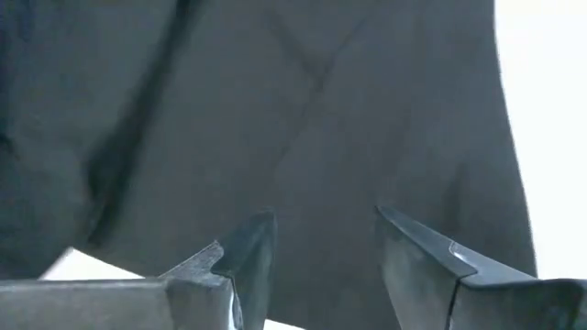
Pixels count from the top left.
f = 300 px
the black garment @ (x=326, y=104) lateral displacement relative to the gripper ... Right by 9 mm.
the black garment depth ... 183 mm.
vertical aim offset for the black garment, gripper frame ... Up by 29 mm.
